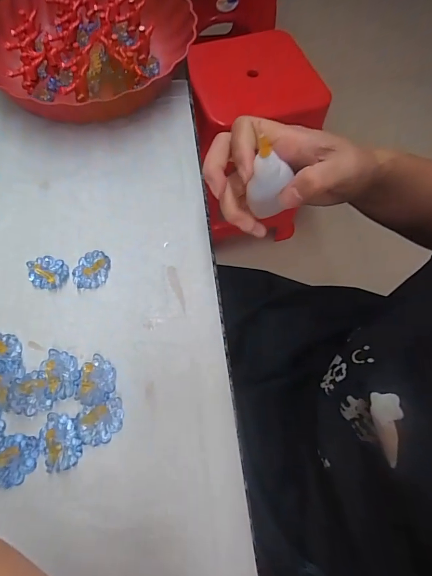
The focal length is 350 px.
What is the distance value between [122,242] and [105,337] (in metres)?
0.09

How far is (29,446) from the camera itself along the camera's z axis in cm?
23.3

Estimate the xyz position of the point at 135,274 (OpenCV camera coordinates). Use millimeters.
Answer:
(-76, -13, 301)

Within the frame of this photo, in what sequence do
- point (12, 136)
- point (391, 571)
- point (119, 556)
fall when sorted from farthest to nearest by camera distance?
point (12, 136) > point (391, 571) > point (119, 556)

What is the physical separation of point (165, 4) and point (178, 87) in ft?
0.35

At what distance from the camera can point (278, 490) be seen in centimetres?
33.0

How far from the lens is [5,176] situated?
1.059ft

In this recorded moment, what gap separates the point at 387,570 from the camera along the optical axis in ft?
0.92

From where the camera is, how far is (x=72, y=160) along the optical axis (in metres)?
0.33

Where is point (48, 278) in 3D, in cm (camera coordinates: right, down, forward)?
(-14.7, -0.9, 27.7)

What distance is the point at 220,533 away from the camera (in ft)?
0.79

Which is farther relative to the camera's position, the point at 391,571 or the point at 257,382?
the point at 257,382

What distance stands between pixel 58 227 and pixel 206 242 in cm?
14.1

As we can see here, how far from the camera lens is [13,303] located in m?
0.27

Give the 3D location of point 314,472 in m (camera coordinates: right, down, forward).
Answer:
(0.075, 0.153, 0.324)

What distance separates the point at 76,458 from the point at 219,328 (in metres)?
0.14

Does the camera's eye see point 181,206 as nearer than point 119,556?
No

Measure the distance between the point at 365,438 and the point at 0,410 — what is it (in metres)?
0.27

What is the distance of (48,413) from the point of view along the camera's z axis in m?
0.24

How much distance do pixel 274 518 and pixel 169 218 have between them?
0.909 ft

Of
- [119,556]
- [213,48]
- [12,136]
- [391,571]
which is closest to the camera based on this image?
[119,556]

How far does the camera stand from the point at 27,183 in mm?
320
